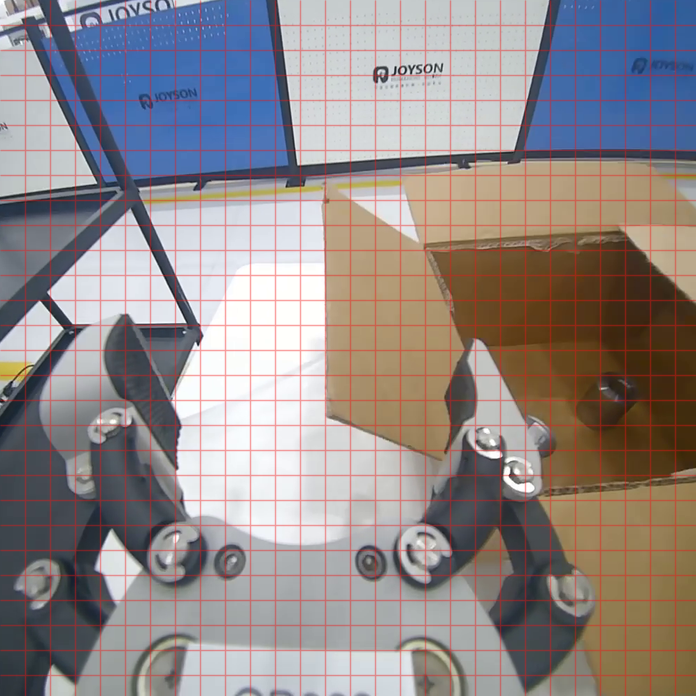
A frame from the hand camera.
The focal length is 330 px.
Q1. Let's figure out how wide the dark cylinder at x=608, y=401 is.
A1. approx. 0.041 m

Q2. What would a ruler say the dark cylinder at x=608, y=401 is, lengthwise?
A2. approx. 0.063 m

